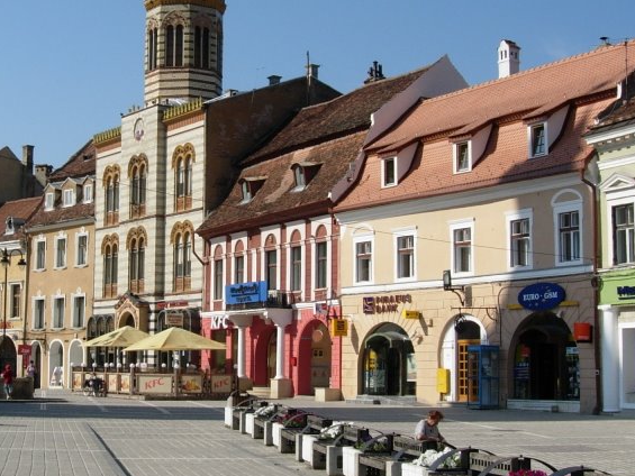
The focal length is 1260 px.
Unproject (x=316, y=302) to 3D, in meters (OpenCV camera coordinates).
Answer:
(-0.05, 2.48, 48.28)

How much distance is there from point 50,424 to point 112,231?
106ft

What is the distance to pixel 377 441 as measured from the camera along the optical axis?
17.8 meters

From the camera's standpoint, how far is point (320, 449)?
19.5 metres

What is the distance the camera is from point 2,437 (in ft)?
83.5

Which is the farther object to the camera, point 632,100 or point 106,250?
point 106,250

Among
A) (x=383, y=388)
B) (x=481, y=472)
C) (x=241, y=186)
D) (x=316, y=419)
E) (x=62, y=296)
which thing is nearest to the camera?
(x=481, y=472)

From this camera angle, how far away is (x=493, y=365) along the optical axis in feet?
129

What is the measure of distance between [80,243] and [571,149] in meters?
34.4

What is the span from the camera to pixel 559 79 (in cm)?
4030

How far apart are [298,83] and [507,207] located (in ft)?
75.1

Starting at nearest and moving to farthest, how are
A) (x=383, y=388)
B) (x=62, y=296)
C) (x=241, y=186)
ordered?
(x=383, y=388) → (x=241, y=186) → (x=62, y=296)

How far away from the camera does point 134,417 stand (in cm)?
3593

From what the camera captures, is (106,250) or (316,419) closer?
(316,419)

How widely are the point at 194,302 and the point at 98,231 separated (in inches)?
367

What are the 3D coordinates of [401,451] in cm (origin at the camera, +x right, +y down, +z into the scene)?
(108, 275, 1625)

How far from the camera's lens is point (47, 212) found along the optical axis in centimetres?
6831

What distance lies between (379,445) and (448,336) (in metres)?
24.3

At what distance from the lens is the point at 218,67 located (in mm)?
63392

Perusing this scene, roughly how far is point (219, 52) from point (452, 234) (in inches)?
1013

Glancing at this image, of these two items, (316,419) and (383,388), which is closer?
(316,419)

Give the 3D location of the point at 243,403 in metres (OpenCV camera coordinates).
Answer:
(-1.81, 4.04, 30.53)

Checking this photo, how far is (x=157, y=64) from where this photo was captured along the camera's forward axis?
204 feet
